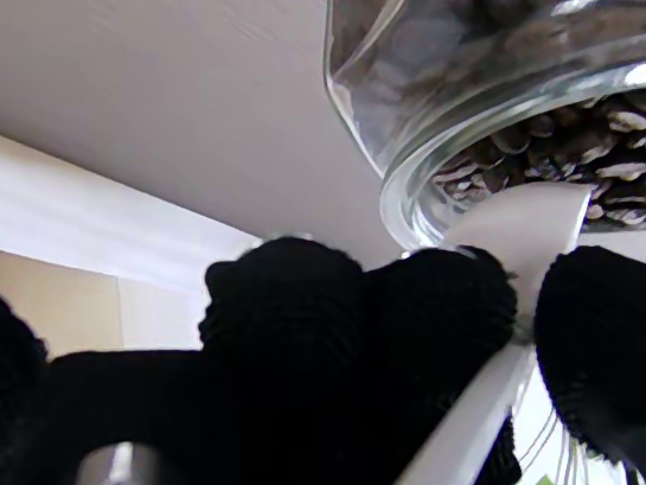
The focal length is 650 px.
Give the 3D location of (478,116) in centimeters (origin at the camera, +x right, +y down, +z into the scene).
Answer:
(2.4, -2.0, 11.0)

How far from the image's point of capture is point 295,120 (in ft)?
1.134

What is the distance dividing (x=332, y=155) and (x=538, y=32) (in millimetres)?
276

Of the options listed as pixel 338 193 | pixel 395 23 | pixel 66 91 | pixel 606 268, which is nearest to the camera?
pixel 606 268

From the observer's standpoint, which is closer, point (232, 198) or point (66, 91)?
point (66, 91)

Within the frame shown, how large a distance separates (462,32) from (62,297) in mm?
314

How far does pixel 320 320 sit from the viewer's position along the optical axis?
0.075m

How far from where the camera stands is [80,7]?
265 millimetres

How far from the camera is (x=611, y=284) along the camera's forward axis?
0.268 ft

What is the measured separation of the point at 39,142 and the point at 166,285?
4.71 inches

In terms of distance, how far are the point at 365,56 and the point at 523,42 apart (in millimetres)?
28

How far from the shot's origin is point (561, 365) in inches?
3.19

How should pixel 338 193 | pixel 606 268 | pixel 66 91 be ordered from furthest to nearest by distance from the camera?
pixel 338 193 > pixel 66 91 > pixel 606 268

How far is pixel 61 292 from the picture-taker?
363mm

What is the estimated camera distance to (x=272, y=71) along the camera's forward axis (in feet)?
1.015

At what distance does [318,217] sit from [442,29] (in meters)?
0.345

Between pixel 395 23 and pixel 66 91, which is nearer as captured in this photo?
pixel 395 23

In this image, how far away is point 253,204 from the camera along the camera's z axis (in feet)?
1.421

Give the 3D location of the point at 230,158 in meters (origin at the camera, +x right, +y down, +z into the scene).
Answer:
(-0.054, -0.048, 0.377)

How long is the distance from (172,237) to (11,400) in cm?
36.4

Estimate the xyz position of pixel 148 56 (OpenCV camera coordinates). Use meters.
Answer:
(-0.079, -0.084, 0.294)

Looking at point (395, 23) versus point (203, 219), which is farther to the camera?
point (203, 219)

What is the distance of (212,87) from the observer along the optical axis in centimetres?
31.6
